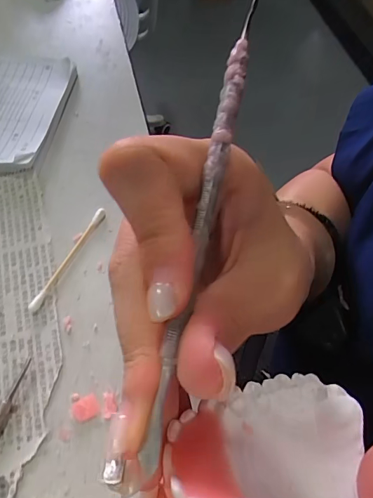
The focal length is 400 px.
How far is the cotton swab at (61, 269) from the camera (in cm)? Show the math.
Opposite edges: (104, 209), (30, 312)
Actual size ≈ 7.1 cm
Size in the image = √((104 − 30)² + (312 − 209)²) = 127 px
Distance = focal length × actual size ÷ size in the image = 400 × 7.1 ÷ 127 = 22.4 cm
